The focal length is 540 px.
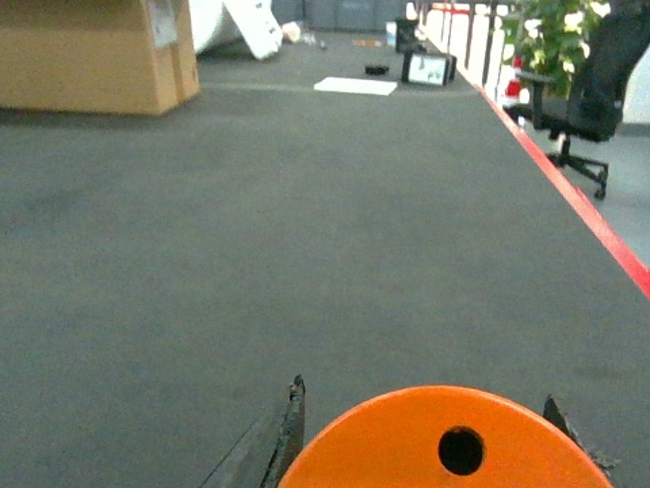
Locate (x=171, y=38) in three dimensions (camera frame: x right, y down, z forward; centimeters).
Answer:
(-34.1, -45.5, 126.1)

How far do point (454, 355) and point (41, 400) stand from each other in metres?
0.339

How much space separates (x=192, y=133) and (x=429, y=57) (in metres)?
0.795

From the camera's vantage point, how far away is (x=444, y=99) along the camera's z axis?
4.708 ft

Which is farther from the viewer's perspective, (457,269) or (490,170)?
(490,170)

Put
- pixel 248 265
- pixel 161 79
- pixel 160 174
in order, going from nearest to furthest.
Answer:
pixel 248 265 → pixel 160 174 → pixel 161 79

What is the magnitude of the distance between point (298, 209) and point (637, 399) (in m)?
0.489

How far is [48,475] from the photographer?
1.181ft

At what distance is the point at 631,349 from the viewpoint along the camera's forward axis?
1.596ft

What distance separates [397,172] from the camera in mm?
922

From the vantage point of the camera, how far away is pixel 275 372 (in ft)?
1.482

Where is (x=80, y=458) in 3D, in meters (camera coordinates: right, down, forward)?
(-0.168, 0.148, 0.371)

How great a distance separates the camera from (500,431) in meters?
0.065

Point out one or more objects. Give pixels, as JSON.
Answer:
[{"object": "black office chair", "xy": [593, 73]}, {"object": "green plant", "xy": [559, 6]}]

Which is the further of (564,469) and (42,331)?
(42,331)

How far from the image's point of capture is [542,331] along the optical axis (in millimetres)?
512

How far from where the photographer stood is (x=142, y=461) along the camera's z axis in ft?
1.209

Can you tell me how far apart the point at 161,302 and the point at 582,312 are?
42.7cm
